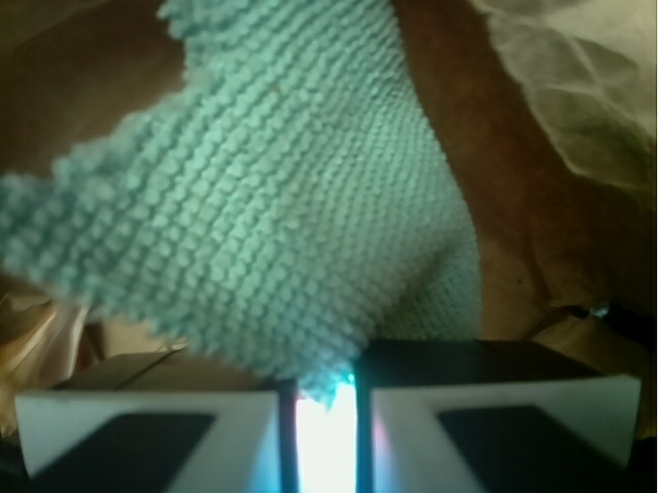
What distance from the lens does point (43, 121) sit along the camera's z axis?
118mm

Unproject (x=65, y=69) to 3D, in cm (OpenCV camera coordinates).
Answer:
(-9.0, -6.7, 11.4)

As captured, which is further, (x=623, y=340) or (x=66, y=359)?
(x=66, y=359)

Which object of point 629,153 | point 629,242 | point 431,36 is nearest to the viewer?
point 629,153

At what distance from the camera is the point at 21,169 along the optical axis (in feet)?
0.39

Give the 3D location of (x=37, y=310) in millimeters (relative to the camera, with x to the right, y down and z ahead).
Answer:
(-109, 23, 126)

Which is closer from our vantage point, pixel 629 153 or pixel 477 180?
pixel 629 153

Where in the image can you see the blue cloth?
(267, 205)

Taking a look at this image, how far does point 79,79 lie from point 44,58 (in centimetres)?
1.4

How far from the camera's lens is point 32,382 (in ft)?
0.37

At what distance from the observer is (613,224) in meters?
0.09

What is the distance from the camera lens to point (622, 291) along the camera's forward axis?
9.2 centimetres

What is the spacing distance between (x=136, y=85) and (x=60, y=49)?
0.093 ft

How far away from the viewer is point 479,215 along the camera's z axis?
12.8 cm

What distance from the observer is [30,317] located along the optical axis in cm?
12.5

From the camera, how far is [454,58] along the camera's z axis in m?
0.11

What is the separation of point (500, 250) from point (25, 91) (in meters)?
0.19

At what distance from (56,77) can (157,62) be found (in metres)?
0.04
